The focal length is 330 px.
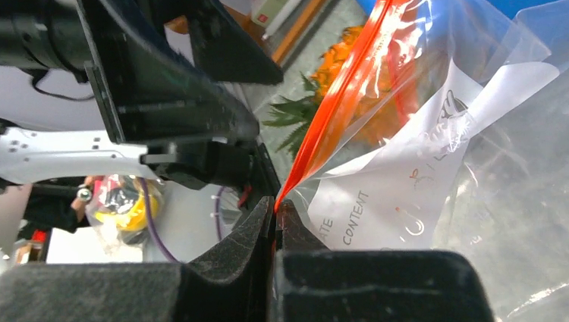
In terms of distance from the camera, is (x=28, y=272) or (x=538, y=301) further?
(x=538, y=301)

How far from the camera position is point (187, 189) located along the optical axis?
723 mm

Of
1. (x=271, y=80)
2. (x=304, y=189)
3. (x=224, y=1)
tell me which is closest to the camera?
(x=304, y=189)

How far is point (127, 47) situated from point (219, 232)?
408 mm

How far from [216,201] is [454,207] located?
408mm

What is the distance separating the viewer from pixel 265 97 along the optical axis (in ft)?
1.742

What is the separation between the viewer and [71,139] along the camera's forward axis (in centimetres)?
41.4

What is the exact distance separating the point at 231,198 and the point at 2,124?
31.5 centimetres

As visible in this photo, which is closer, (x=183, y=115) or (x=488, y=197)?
(x=183, y=115)

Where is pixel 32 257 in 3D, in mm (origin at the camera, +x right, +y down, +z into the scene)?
(-1966, 751, 2564)

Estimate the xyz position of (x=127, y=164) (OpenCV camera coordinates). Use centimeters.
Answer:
(-19.6, 0.5, 41.3)

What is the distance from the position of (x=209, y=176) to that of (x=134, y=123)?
24.9cm

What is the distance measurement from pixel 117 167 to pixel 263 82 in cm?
25.0

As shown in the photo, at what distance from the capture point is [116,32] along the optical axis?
0.171 m

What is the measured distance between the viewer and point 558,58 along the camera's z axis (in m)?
0.213

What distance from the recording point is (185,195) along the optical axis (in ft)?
2.367

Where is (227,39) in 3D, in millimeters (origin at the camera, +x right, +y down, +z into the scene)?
(-45, -96, 263)

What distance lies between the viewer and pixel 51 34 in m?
0.206

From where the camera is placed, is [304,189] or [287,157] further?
[287,157]

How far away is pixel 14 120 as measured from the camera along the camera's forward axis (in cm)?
57.7

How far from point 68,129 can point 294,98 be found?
18.26 inches

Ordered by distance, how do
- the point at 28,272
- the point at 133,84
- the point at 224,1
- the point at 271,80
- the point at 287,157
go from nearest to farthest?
the point at 28,272, the point at 133,84, the point at 271,80, the point at 287,157, the point at 224,1

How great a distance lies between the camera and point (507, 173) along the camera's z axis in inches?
8.75
